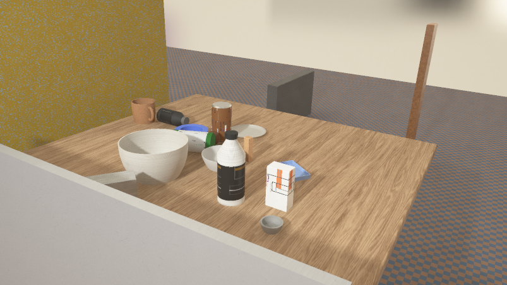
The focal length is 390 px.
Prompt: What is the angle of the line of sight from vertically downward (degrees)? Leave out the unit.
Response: 67

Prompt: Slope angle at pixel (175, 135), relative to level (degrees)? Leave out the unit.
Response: 87

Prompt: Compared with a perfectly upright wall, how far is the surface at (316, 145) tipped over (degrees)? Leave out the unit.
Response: 90

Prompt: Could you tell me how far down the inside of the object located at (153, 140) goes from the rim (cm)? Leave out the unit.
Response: 9.4

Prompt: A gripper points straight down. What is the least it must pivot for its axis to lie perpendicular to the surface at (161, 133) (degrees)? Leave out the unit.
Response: 87

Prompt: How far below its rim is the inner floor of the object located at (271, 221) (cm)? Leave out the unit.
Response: 1.6

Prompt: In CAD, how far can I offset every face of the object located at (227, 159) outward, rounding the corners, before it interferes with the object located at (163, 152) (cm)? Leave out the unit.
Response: 12.3

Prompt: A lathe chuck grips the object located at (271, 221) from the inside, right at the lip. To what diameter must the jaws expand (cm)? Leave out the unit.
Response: 4.3

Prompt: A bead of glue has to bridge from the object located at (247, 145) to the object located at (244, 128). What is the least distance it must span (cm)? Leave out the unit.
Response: 14.7

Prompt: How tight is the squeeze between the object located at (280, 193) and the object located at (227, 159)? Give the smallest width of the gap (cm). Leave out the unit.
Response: 5.4

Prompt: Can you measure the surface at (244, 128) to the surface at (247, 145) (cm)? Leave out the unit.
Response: 27.9

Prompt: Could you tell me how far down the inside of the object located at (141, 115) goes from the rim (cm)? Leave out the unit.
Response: 7.4

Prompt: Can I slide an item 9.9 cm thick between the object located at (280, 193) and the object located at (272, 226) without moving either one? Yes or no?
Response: No.

